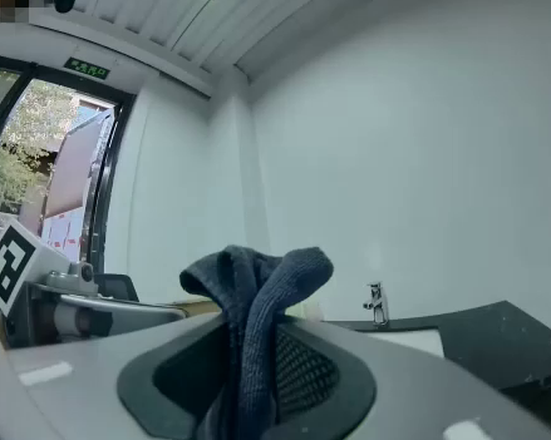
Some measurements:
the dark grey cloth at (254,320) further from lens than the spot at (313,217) no
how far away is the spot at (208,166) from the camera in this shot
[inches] 51.1 inches
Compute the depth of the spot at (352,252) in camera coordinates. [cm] 83.4 centimeters
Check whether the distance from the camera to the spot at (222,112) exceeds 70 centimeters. yes
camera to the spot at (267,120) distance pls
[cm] 130.3 centimeters
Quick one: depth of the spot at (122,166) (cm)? 82.2 centimeters
